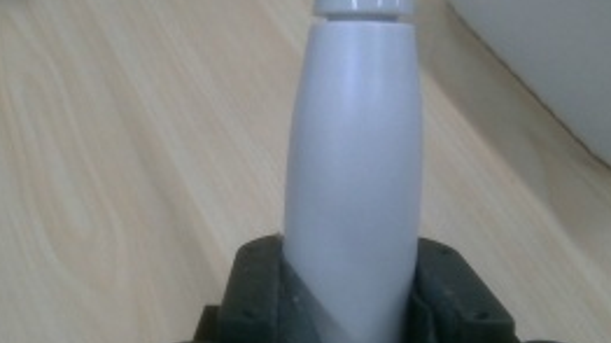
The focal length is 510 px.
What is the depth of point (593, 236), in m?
0.212
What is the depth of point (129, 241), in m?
0.213
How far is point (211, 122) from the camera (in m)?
0.239
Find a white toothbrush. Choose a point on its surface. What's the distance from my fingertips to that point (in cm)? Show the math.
Where the fingertips would meet: pixel (335, 272), depth ≈ 11.2 cm
White toothbrush: pixel (350, 208), depth ≈ 8.3 cm
Forward = object depth - fingertip depth = 8.3 - 11.2 = -2.9 cm
Right of the fingertips ≈ 0.0 cm
Down from the fingertips ≈ -1.2 cm
Distance = √(forward² + right² + down²) = √((-2.9)² + 0.0² + (-1.2)²) = 3.1 cm
